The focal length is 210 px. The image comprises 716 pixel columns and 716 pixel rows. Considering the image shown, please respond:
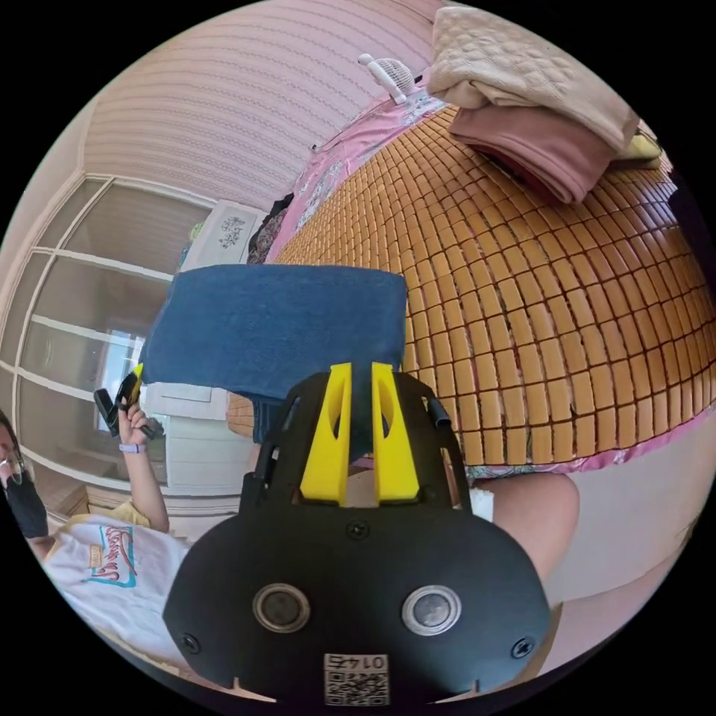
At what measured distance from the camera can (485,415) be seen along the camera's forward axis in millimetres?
173

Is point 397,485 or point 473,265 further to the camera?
point 473,265

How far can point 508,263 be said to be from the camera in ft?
0.561

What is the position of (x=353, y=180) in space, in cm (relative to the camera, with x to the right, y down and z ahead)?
(-2.1, -52.3, 46.2)

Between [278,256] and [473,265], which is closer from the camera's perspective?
[473,265]

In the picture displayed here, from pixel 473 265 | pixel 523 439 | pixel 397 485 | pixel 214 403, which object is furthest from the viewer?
pixel 214 403

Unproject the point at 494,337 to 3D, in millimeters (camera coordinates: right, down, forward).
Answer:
(130, -26, 177)

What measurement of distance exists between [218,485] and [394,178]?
5.471 feet

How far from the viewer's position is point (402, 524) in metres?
0.044

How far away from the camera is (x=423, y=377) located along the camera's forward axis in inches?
8.99

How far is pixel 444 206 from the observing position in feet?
0.785

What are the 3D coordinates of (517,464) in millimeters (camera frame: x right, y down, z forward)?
(141, 90, 143)

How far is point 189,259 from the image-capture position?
102.6 cm

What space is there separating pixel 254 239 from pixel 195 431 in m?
1.261

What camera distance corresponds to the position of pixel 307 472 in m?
0.063

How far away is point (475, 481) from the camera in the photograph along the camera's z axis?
19.2 cm

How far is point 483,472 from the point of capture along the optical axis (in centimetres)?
17.8

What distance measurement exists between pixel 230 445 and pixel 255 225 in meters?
1.666

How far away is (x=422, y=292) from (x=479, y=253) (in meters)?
0.086

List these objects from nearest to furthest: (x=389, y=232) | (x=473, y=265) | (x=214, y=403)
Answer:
1. (x=473, y=265)
2. (x=389, y=232)
3. (x=214, y=403)

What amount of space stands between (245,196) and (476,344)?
2022 millimetres

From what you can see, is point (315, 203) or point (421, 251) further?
point (315, 203)
